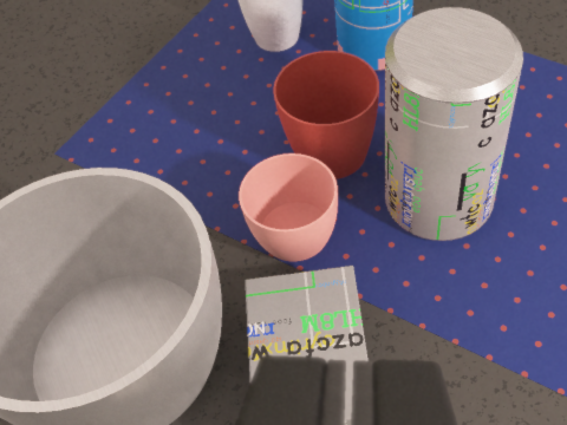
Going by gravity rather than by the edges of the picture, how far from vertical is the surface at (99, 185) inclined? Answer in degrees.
1
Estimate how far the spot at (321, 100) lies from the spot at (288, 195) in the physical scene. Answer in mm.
70
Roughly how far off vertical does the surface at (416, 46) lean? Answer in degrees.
90
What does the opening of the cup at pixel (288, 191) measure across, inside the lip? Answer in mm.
52
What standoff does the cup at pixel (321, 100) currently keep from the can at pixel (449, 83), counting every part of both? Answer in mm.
13
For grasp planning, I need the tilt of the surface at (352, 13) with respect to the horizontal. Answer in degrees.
90
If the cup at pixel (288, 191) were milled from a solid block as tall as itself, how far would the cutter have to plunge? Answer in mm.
37
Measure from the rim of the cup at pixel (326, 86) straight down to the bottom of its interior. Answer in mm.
56
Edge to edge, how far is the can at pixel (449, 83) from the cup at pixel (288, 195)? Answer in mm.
30
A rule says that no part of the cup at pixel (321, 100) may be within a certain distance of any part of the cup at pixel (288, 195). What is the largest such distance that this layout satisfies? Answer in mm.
9
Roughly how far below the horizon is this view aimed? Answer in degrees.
53
